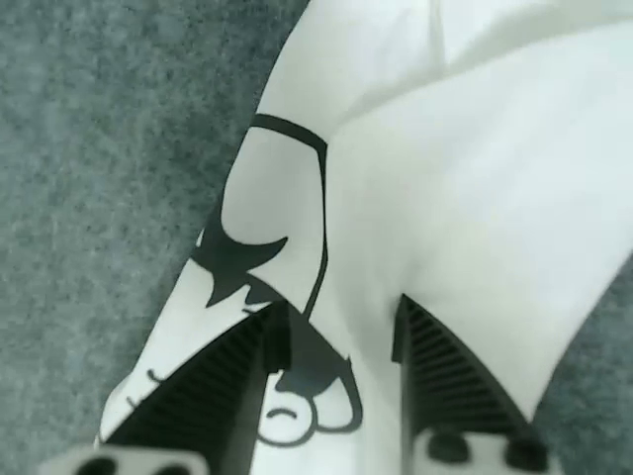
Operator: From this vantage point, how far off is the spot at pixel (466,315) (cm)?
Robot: about 12.9 cm
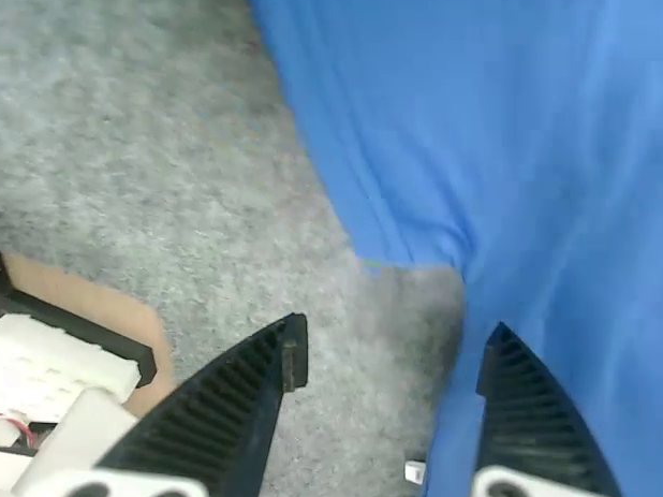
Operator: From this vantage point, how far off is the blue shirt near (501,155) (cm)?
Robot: about 16.4 cm
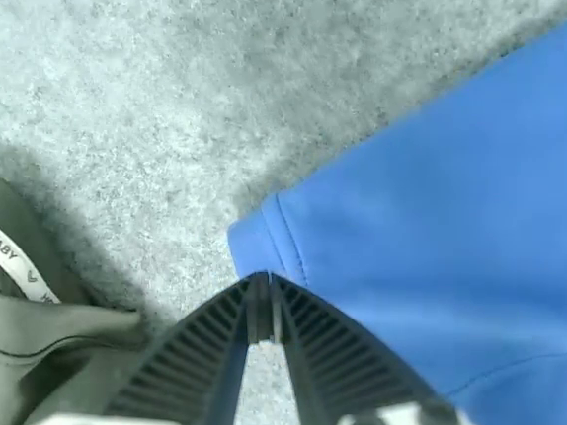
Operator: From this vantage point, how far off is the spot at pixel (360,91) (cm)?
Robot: about 16.4 cm
